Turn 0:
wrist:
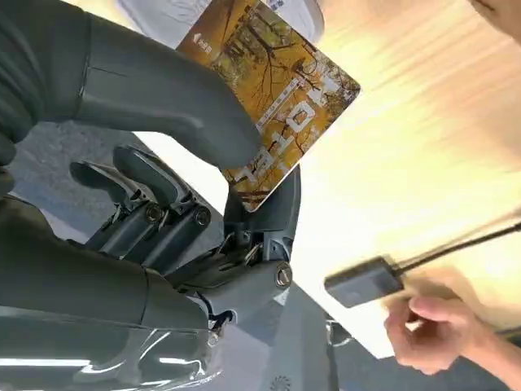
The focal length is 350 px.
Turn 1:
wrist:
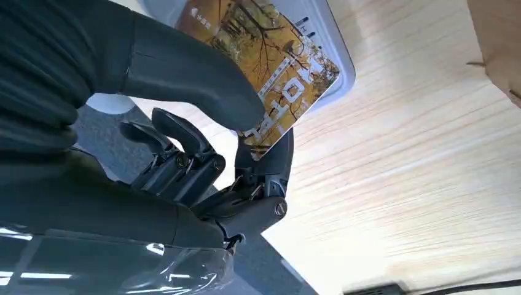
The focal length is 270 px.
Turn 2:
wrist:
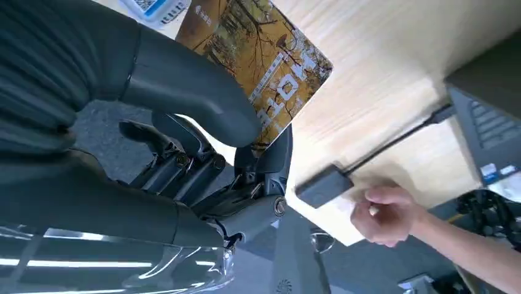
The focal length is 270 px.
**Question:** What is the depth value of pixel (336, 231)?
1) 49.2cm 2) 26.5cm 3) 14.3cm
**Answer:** 1)

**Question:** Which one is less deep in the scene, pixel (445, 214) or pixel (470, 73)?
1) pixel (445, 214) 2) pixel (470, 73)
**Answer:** 2)

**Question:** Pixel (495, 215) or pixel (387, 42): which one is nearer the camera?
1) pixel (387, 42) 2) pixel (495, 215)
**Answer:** 1)

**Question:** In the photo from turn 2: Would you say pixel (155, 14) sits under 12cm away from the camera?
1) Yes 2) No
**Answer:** 2)

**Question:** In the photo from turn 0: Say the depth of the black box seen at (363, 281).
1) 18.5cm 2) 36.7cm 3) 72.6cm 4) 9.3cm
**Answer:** 2)

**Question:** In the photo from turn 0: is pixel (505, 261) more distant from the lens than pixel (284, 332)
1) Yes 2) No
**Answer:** 2)

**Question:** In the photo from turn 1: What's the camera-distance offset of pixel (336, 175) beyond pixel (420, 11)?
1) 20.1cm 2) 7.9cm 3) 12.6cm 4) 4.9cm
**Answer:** 2)

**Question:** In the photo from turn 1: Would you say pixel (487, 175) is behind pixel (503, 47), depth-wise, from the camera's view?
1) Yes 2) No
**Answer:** 1)

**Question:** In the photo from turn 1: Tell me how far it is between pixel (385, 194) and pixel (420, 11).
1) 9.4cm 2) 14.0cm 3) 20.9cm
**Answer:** 2)

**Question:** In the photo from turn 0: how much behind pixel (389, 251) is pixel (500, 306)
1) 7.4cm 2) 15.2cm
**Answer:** 1)

